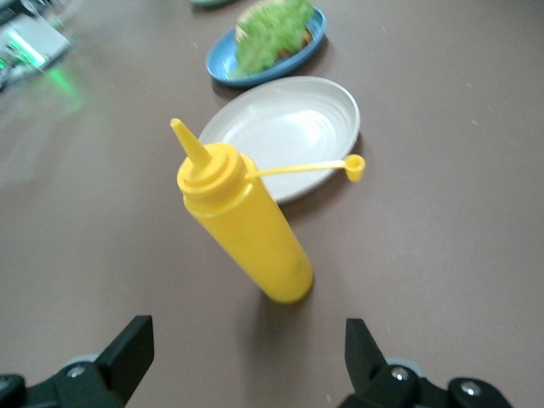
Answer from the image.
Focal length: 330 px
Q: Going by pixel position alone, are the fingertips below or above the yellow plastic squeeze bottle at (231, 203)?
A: below
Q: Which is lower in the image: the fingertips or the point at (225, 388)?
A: the point at (225, 388)
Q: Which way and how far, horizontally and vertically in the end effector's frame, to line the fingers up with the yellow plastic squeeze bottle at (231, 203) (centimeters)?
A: left by 1.2 and up by 5.9
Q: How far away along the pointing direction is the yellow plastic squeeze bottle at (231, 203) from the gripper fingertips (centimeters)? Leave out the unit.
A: 1.8
